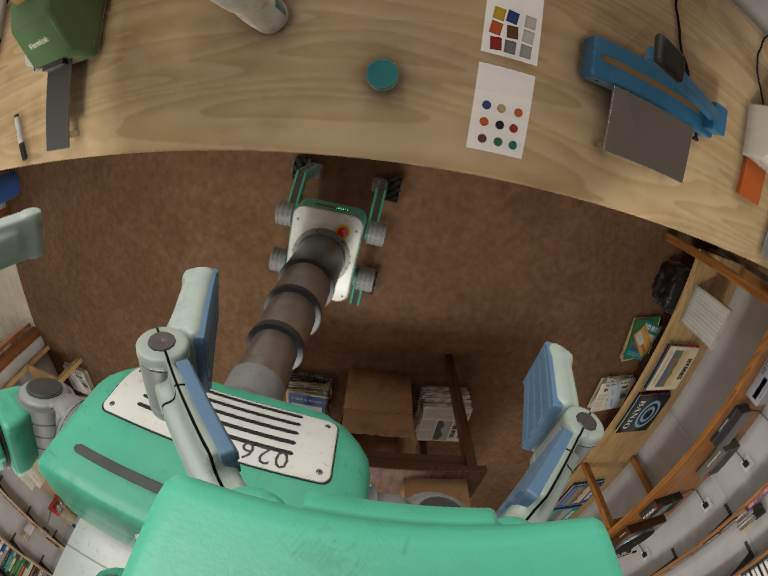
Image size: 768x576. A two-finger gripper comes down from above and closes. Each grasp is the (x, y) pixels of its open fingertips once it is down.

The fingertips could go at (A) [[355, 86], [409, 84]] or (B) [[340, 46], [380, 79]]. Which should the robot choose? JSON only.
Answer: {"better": "A", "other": "finger_hits_object"}

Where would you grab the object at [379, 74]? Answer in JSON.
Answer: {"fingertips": [[360, 79], [404, 74]]}

